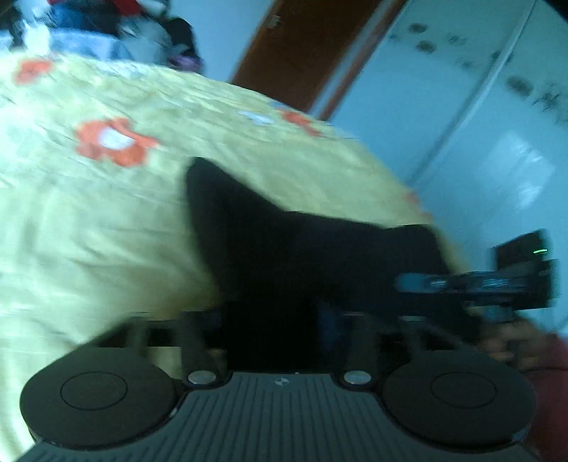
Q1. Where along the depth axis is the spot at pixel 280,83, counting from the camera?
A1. 217.1 centimeters.

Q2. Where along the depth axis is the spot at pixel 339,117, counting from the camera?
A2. 136.4 centimeters.

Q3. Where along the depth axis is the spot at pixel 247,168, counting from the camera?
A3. 27.6 centimeters.

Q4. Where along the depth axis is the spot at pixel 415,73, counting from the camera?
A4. 91.6 centimeters.

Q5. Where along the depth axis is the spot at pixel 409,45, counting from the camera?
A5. 94.0 centimeters.

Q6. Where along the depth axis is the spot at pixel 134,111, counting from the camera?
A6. 25.6 centimeters.

